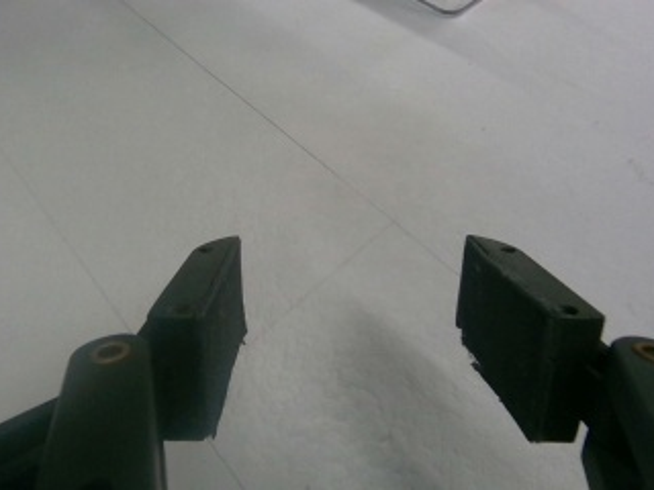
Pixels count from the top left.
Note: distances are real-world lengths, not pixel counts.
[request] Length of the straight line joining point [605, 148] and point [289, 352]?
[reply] ~0.149 metres.
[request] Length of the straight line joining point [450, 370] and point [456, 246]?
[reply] ~0.044 metres.
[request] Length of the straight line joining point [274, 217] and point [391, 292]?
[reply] ~0.051 metres.
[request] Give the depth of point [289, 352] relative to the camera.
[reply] ~0.139 metres.
